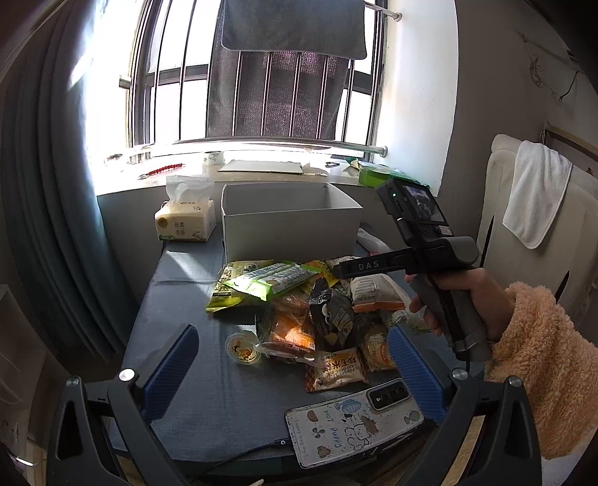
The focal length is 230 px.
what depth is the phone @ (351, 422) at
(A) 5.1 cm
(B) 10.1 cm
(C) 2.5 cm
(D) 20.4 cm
D
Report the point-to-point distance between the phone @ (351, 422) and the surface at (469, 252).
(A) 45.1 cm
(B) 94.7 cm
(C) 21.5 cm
C
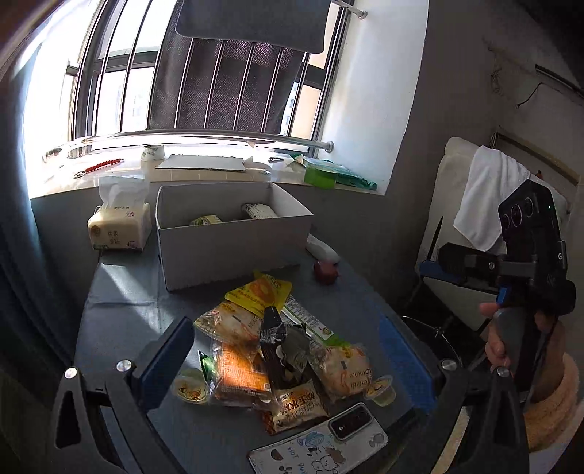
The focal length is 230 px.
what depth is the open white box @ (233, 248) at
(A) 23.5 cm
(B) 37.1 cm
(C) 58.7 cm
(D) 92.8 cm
B
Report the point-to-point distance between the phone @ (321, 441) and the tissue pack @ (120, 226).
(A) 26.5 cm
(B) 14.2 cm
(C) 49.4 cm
C
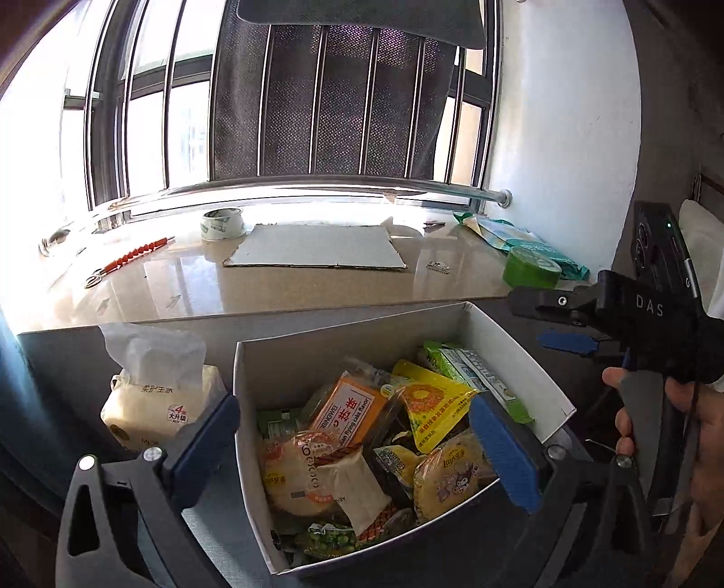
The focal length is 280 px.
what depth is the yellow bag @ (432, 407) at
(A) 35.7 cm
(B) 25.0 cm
B
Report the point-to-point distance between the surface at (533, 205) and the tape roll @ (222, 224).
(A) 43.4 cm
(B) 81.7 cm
B
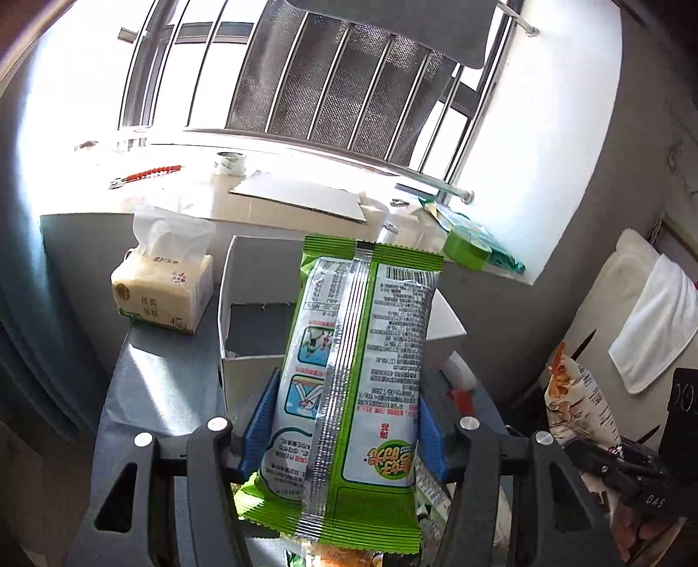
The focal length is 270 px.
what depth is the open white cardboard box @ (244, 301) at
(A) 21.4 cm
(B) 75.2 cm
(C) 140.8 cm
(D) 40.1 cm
D
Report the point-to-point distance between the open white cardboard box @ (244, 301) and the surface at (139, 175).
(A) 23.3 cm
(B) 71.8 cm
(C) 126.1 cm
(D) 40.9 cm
D
